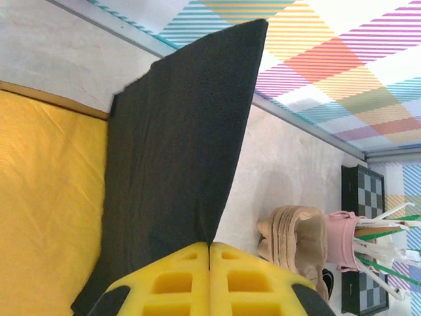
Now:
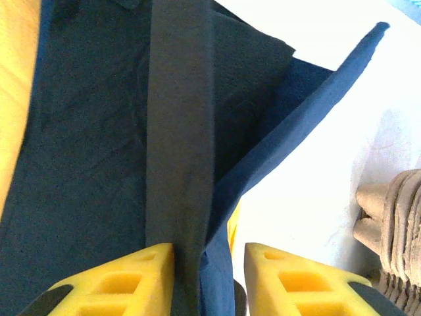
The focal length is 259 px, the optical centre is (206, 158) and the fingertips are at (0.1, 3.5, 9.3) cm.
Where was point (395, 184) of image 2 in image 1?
[273, 214]
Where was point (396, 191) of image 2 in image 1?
[273, 218]
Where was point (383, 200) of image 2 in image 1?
[267, 224]
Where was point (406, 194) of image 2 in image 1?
[277, 218]
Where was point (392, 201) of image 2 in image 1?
[271, 224]
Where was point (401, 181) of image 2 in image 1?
[276, 212]
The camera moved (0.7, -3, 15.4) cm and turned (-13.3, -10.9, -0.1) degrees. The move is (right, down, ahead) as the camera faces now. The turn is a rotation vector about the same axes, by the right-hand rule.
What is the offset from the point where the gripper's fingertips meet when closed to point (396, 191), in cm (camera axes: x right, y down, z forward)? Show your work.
In image 1: (273, 218)
Lens distortion: small
Without the rotation = (273, 218) rotated by (13.3, 10.9, 0.1) degrees = (326, 159)
Disparity in x = 326 - 396 = -70 px
Pixels from centre = 326 - 206 = 120 px
Depth = (focal length · move right - pixels from centre · move ahead) / disparity = (259 · 0.7 - 120 · 15.4) / (-70) = (181.3 - 1848) / (-70) = -1666.7 / (-70) = 23.8 cm
Right of the camera ≈ 17.6 cm
Down from the camera ≈ 3.1 cm
From the fingertips = (right, down, depth) - fingertips = (17.6, 3.1, 23.8) - (0.1, 3.5, 9.3) = (17.5, -0.4, 14.5) cm
Is that point where the fingertips would close? no
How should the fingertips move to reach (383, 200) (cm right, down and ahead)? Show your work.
In image 1: (267, 224)
Lens distortion: small
Without the rotation = (267, 224) rotated by (13.3, 10.9, 0.1) degrees = (319, 165)
Disparity in x = 319 - 383 = -64 px
Pixels from centre = 319 - 206 = 113 px
Depth = (focal length · move right - pixels from centre · move ahead) / disparity = (259 · 0.7 - 113 · 15.4) / (-64) = (181.3 - 1740.2) / (-64) = -1558.9 / (-64) = 24.4 cm
Right of the camera ≈ 16.9 cm
Down from the camera ≈ 4.0 cm
From the fingertips = (right, down, depth) - fingertips = (16.9, 4.0, 24.4) - (0.1, 3.5, 9.3) = (16.8, 0.5, 15.1) cm
Is that point where the fingertips would close? no
